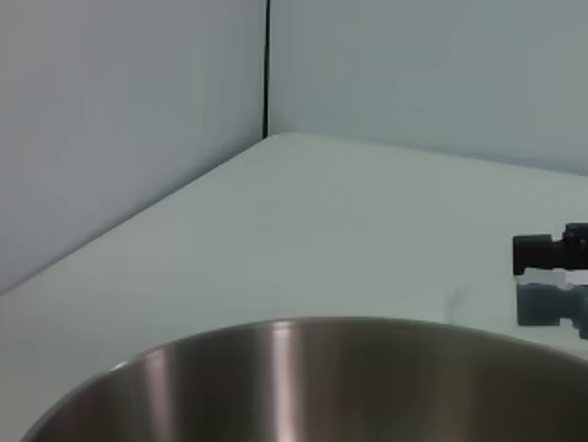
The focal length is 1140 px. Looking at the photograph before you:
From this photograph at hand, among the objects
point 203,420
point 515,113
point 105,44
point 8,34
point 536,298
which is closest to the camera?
point 203,420

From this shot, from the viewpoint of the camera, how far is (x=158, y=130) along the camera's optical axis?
2.491ft

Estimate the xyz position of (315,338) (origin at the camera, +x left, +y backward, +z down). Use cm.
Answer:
(-0.8, -41.1, 4.2)

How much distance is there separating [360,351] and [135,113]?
14.13 inches

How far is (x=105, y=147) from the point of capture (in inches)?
27.58

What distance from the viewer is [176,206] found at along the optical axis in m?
0.76

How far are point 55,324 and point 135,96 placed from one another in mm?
191

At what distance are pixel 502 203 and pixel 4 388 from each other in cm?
38.4

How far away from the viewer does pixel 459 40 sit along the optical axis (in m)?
0.85

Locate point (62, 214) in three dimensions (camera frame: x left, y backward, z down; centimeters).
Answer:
(13.6, -66.8, -0.4)

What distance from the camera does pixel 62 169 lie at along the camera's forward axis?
0.66m

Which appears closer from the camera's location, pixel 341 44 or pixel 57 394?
pixel 57 394

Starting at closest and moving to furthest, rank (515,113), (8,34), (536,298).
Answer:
(536,298), (8,34), (515,113)

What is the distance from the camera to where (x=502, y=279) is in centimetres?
66.2

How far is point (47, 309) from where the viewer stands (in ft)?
1.99

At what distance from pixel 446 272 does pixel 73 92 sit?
0.24 meters

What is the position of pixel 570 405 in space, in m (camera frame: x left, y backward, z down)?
(-0.094, -0.394, 0.063)

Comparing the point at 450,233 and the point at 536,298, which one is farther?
the point at 450,233

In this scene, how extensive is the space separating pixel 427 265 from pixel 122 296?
0.600 feet

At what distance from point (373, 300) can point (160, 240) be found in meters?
0.15

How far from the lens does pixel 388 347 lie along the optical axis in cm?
41.4

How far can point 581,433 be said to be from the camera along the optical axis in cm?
39.0

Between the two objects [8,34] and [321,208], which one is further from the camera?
[321,208]
